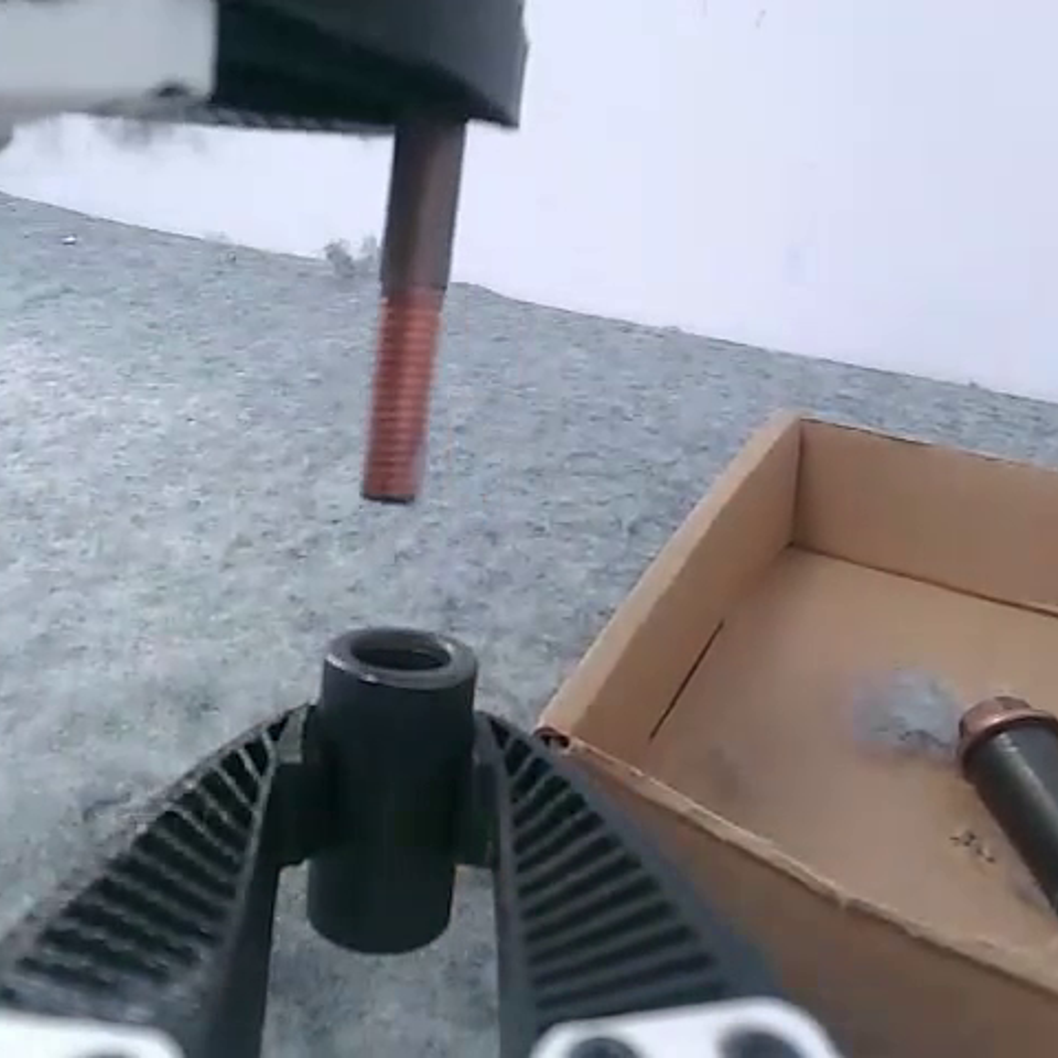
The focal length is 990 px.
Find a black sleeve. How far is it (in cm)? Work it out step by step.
Location: (393, 774)
Opposite edges: (393, 629), (393, 953)
Size in pixels = 953 − 629 = 324 px
True size ≈ 3.7 cm
Depth = focal length × true size ÷ size in pixels = 990 × 3.7 ÷ 324 = 11.3 cm
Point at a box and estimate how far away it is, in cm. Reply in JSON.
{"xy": [695, 660], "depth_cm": 23.1}
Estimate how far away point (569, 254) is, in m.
0.448
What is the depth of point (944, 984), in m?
0.131
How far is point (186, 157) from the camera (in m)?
0.541
